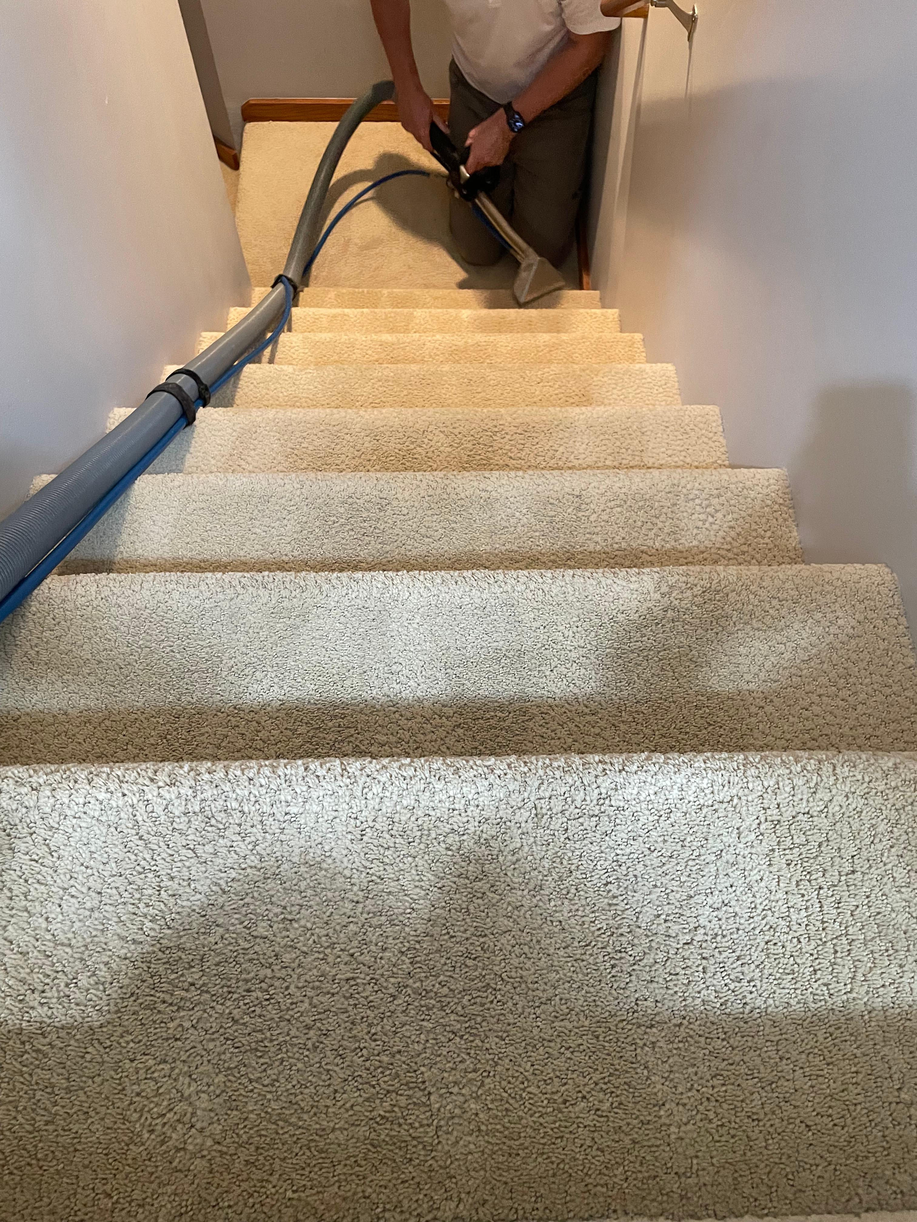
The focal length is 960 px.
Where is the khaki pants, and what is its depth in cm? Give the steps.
Pixel: (527, 171)
Opposite edges: (495, 262), (583, 81)
Size in pixels = sqrt((583 - 495)^2 + (262 - 81)^2) = 201 px
Actual size ≈ 52.7 cm
Depth = focal length * actual size / size in pixels = 960 * 52.7 / 201 = 251.7 cm
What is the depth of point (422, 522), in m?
1.286
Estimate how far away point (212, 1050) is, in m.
0.887
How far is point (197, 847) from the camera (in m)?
0.926
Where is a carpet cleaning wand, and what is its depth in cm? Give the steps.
Pixel: (495, 220)
Opposite edges: (431, 124), (547, 295)
Size in pixels = sqrt((547 - 431)^2 + (295 - 124)^2) = 207 px
Actual size ≈ 53.6 cm
Depth = focal length * actual size / size in pixels = 960 * 53.6 / 207 = 248.6 cm
